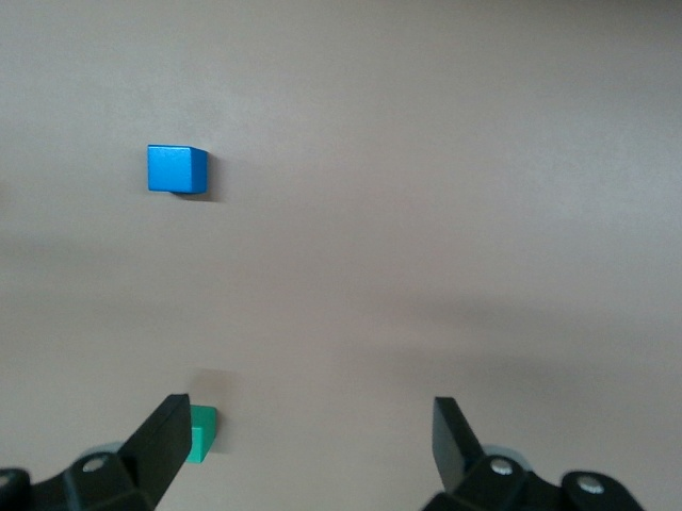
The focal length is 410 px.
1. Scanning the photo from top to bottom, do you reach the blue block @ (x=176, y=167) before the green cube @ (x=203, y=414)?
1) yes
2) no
1)
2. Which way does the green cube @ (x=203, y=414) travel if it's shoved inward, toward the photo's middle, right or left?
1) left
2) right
2)
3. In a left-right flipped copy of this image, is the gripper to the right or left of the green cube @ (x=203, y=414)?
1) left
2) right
1)
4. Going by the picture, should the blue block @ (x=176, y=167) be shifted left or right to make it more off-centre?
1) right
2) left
2)
